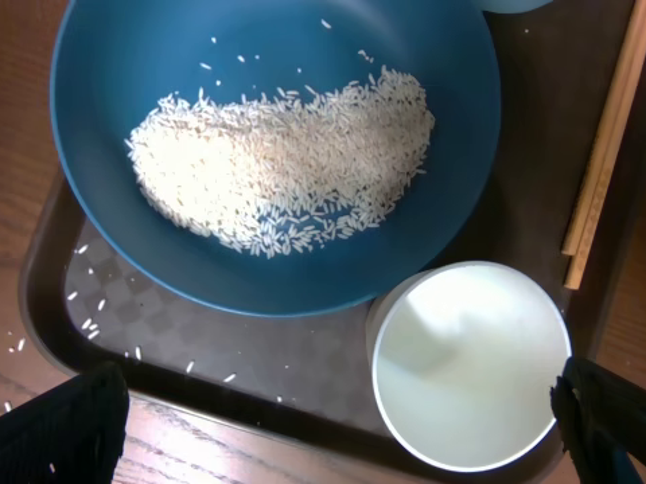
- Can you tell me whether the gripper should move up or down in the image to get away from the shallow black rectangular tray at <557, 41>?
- Down.
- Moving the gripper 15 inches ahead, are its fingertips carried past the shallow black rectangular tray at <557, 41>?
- Yes.
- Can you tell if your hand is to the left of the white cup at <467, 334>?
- Yes.
